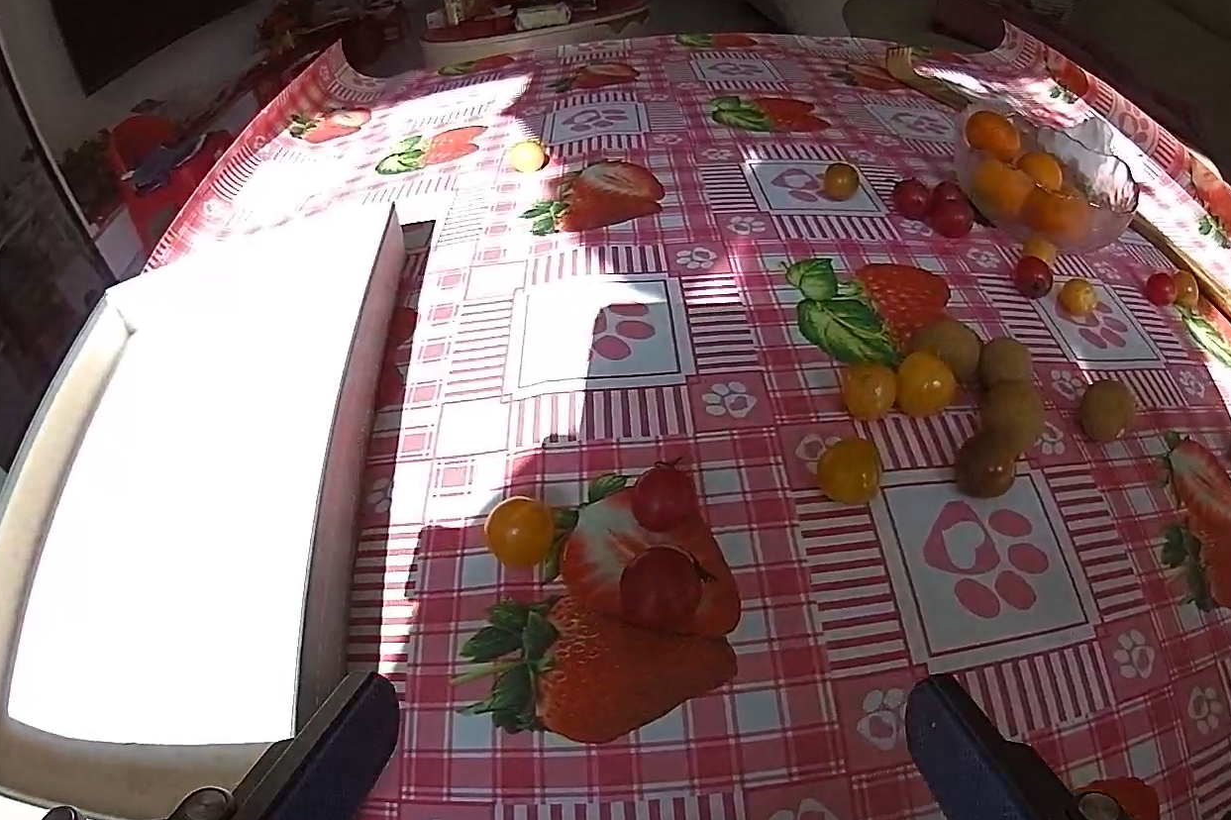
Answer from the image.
How wide is the dark tomato seen at (662, 584), so I know how far to open the claw, in cm? Roughly is fine. Format: JSON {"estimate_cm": 2}
